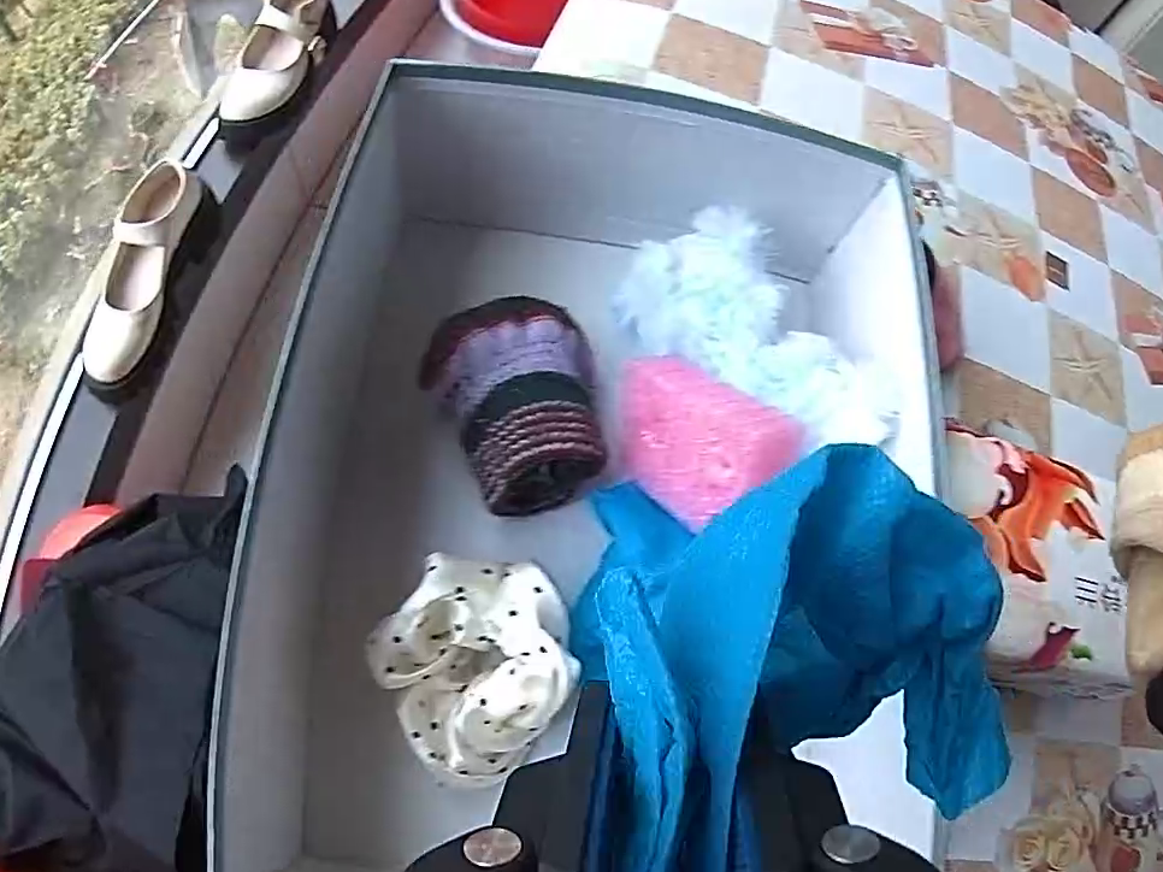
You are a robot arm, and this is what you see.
The blue cloth at pixel (834,590) is staying where it is; to get the polka-dot cloth at pixel (479,666) there, must it go farther from the camera or closer to it?
A: farther
B: closer
B: closer
Left or right: which way does the pink foam block at pixel (700,439) travel to reach the knitted hat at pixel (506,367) in this shot?
A: right
B: left
B: left
Given that the knitted hat won't move, must the blue cloth at pixel (834,590) go left or right to reach it?
A: right
B: left
B: left
